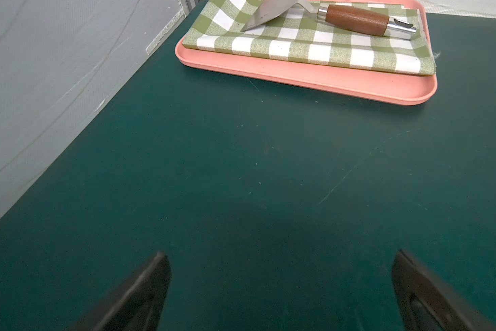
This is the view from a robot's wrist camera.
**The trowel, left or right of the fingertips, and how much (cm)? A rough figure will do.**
right: 10 centimetres

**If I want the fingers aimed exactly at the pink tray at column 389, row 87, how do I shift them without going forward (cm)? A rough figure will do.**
right: 12 centimetres, up: 3 centimetres

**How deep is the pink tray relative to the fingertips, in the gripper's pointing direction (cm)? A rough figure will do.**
18 centimetres

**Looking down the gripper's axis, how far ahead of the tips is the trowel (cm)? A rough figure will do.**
27 centimetres

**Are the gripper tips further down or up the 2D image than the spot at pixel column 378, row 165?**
down

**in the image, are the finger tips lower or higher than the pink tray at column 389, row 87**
lower

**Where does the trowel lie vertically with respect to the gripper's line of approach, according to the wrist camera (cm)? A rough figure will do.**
up: 8 centimetres

